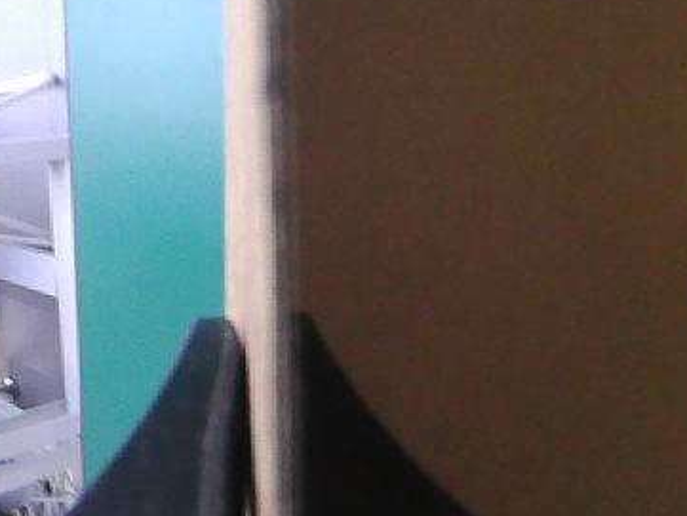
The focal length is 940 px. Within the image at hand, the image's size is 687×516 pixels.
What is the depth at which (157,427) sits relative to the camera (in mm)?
90

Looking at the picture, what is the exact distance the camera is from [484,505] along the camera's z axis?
175 mm

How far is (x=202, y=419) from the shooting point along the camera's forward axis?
9.1cm

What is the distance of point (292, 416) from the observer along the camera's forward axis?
93mm

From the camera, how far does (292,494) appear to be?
82mm

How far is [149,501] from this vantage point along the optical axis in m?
0.08

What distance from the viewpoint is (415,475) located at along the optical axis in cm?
8.4

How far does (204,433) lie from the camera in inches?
3.51
